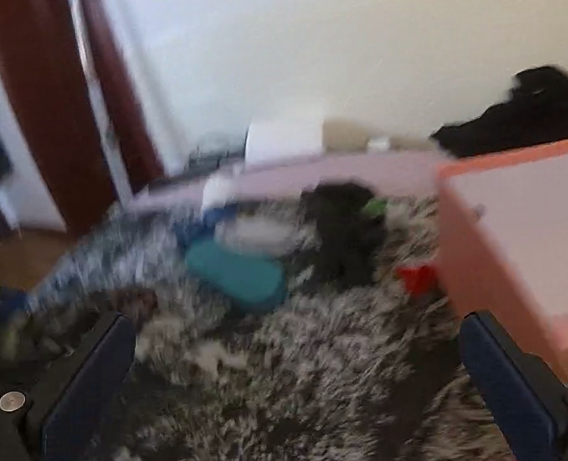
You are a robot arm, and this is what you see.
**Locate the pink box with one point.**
(x=486, y=255)

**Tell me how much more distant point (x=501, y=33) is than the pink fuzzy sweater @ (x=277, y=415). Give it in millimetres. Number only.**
Can't see any pink fuzzy sweater

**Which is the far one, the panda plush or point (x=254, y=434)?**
Not found

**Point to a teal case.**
(x=236, y=274)

